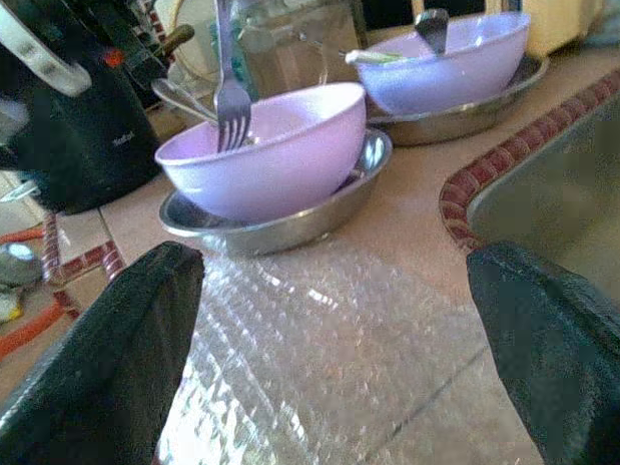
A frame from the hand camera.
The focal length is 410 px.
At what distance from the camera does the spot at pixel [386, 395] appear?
14.3 cm.

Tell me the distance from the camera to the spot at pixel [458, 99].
30.7 cm.

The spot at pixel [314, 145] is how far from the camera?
21.1 cm.

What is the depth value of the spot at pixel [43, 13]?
18.8 cm.

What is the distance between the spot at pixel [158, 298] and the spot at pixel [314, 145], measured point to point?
15.5 cm.

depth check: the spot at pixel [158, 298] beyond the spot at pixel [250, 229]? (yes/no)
No.

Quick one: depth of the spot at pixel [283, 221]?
21.3 cm.

